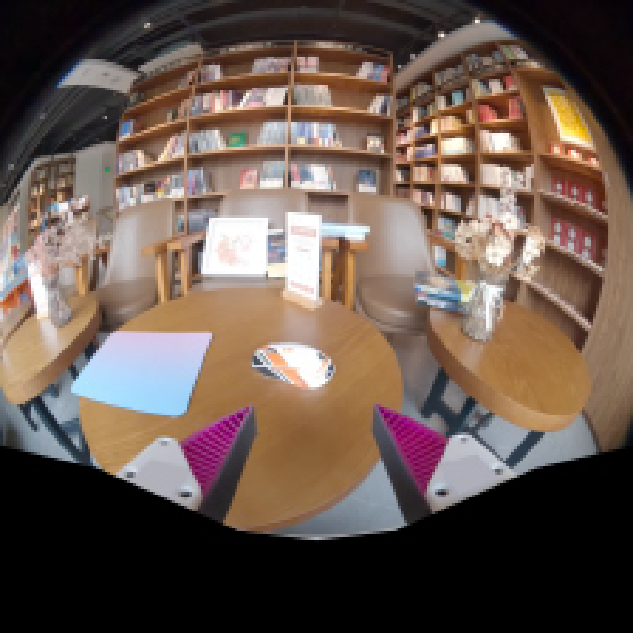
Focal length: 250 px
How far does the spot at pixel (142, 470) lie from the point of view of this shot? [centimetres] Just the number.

6.4

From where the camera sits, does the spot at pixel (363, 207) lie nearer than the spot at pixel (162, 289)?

no

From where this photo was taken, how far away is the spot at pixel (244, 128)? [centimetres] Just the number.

165.4

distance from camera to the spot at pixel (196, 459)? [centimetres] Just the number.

8.6

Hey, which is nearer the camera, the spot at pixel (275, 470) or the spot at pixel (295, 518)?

spot at pixel (295, 518)

